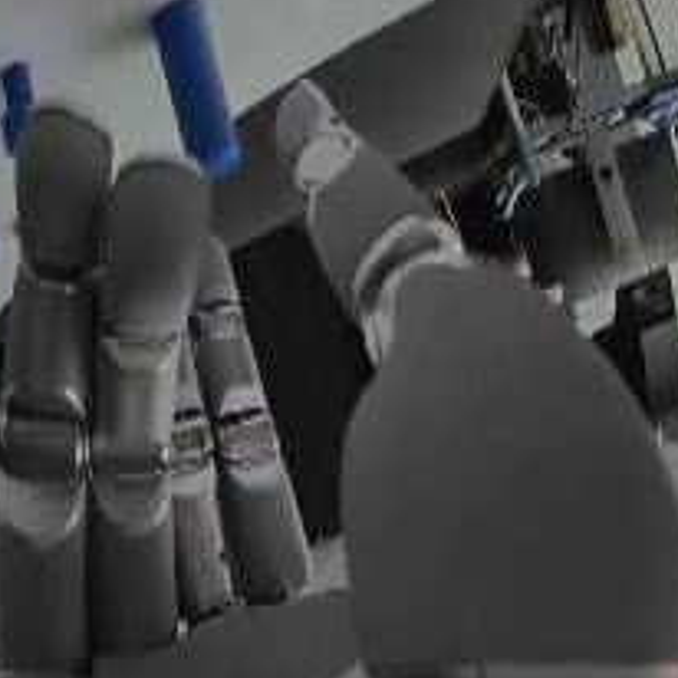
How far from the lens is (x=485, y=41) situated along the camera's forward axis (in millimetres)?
266

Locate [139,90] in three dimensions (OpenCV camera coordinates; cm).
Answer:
(-7.3, -7.5, 14.5)

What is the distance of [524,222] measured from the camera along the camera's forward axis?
1.119m

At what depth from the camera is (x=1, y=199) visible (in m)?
0.151

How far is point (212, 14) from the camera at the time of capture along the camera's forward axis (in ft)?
0.415

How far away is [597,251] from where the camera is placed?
1020 mm

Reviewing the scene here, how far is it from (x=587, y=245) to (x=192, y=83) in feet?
3.760

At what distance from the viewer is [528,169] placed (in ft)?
3.301

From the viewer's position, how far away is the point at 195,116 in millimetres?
110

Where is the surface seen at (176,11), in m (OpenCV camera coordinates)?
(-0.046, -0.076, 0.108)

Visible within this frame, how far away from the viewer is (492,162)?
1.211 meters

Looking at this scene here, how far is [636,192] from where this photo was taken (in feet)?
3.272

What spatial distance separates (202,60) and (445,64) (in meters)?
0.226

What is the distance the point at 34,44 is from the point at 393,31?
17.1 centimetres

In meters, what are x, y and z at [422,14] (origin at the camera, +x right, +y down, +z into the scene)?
(0.044, -0.131, 0.200)
